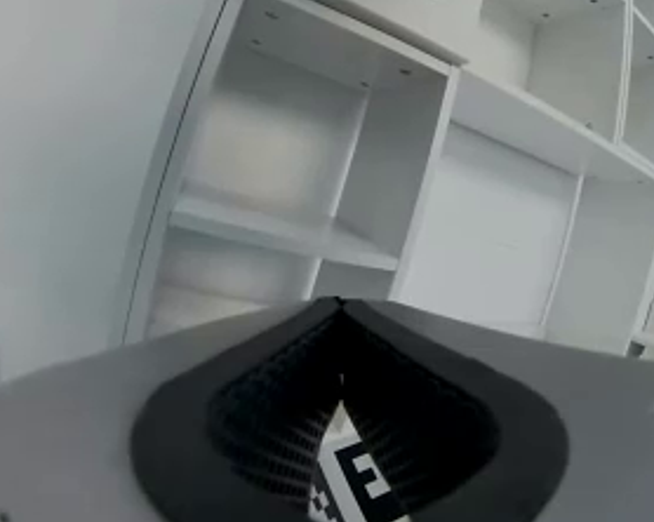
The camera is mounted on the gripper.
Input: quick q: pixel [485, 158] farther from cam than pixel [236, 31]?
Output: yes
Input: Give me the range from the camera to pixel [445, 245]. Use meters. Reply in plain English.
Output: The camera is 0.748m from pixel [445, 245].
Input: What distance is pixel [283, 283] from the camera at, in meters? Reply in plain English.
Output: 0.633m or so.
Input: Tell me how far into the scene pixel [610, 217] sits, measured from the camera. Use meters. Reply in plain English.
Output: Pixel [610, 217] sits about 0.766m away.
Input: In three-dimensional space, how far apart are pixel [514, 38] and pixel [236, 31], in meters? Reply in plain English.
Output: Approximately 0.635m.
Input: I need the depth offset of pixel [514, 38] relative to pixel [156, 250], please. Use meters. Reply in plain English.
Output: 0.305m more distance.
